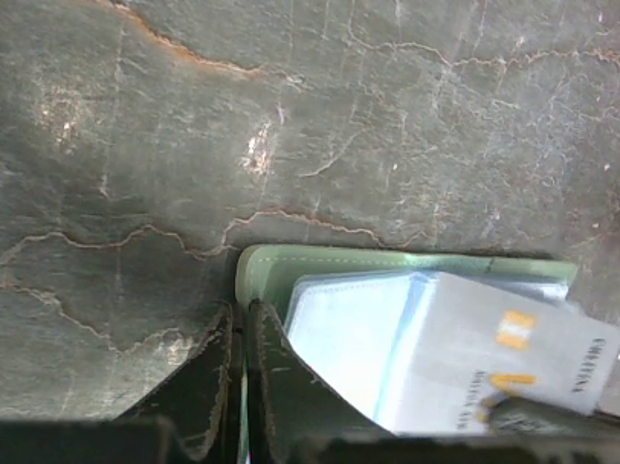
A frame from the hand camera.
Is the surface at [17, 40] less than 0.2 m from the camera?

Yes

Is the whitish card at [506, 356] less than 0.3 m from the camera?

Yes

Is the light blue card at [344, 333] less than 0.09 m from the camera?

No

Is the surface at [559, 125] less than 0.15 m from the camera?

No

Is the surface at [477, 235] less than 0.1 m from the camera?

No

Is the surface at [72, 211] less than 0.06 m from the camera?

No

